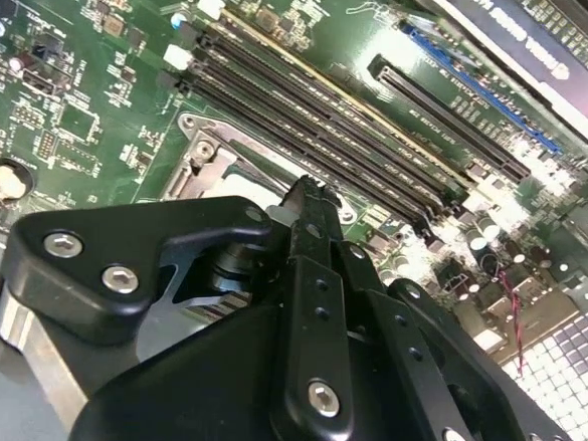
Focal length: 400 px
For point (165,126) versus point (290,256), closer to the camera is point (290,256).
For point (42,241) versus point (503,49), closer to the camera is point (42,241).
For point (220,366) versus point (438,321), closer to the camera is point (220,366).
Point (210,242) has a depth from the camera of 3.8 in.
